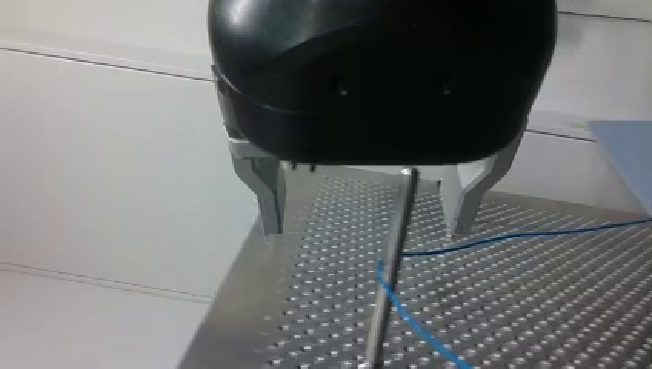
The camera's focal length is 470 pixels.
Input: closer to camera: pixel (29, 262) or the perforated table seen at (537, 306)? Reply in plain English.
Output: The perforated table seen at (537, 306), I think.
Input: The thin upright metal post seen at (392, 260) is how far from the camera in meters? Reply in plain English.
Output: About 0.30 m.
Input: Say how far pixel (202, 211) is from the thin upright metal post seen at (392, 260). Use meters. Reply in plain English.
Output: Around 1.13 m, point to point.
Input: What's the depth to pixel (45, 265) in meters? Reply in plain English.
Output: It's 1.46 m away.
Input: How far from the camera would you say pixel (202, 211) is in meters? Reply in plain English.
Output: Close to 1.35 m.
